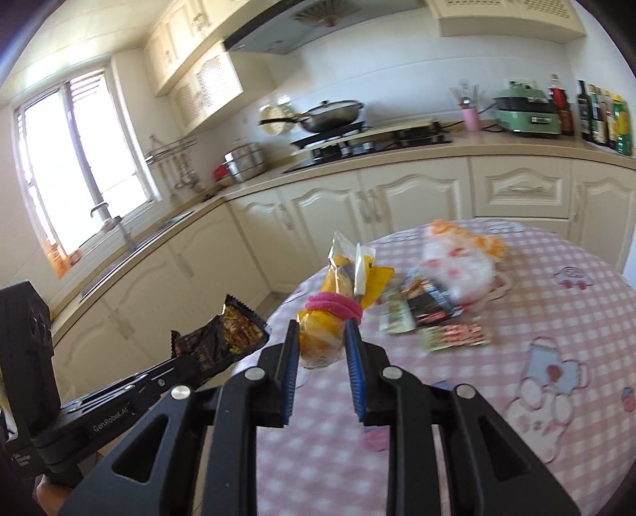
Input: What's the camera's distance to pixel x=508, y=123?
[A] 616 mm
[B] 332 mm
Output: [A] 616 mm
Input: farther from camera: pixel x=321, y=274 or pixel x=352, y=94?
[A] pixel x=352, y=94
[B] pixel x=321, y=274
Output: [A] pixel x=352, y=94
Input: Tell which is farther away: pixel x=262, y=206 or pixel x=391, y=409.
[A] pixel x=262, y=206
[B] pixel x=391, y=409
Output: [A] pixel x=262, y=206
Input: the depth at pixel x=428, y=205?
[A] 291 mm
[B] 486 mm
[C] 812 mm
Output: [C] 812 mm
